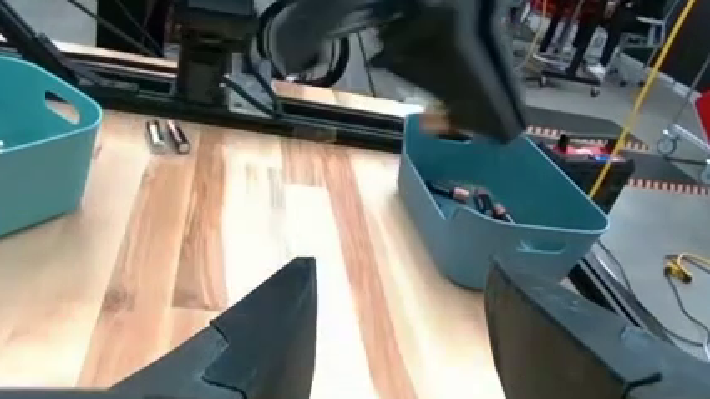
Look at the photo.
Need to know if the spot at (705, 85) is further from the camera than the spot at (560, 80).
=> no
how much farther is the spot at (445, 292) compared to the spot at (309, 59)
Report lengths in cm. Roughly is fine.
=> Looks like 24 cm.
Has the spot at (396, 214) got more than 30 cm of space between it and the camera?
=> yes
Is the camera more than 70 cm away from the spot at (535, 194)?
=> no
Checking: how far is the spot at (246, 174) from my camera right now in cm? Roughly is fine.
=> 53 cm, roughly.
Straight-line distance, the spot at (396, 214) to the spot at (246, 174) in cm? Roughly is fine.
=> I'd say 15 cm.
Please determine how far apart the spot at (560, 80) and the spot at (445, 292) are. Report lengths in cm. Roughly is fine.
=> Around 450 cm, point to point.
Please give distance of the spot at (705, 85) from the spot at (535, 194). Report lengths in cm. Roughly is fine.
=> Roughly 381 cm in a straight line.
